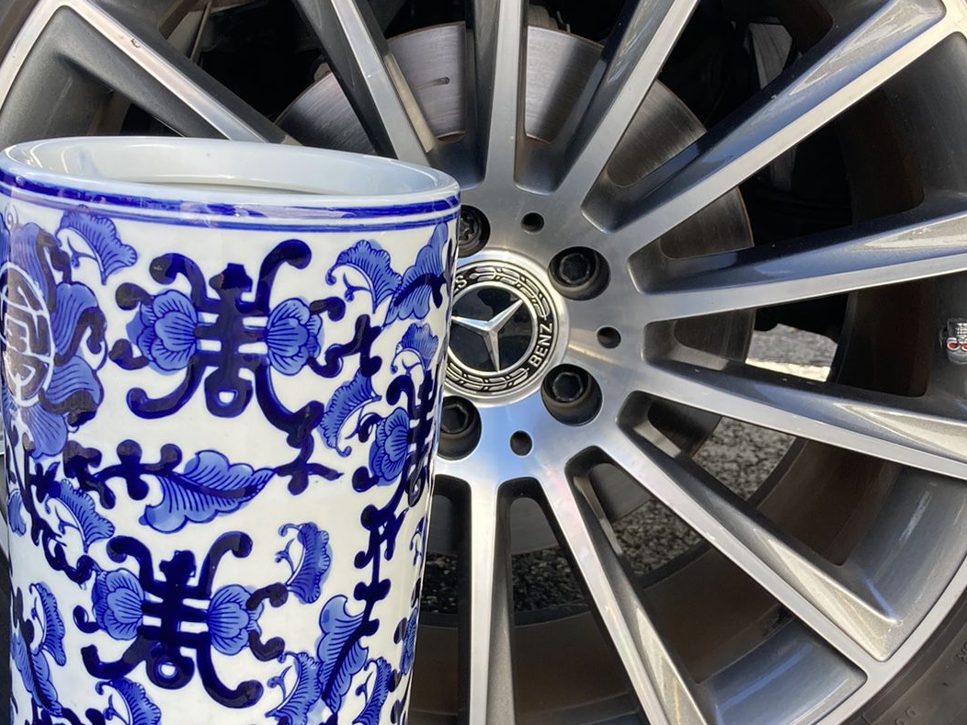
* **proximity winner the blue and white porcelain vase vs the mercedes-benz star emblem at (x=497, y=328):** the blue and white porcelain vase
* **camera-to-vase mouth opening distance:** 39.0 inches
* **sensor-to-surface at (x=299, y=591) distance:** 35.3 inches
